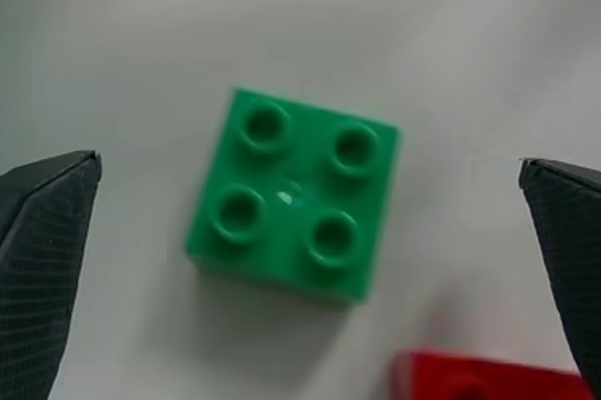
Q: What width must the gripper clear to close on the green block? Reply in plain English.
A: My estimate is 3.2 centimeters.
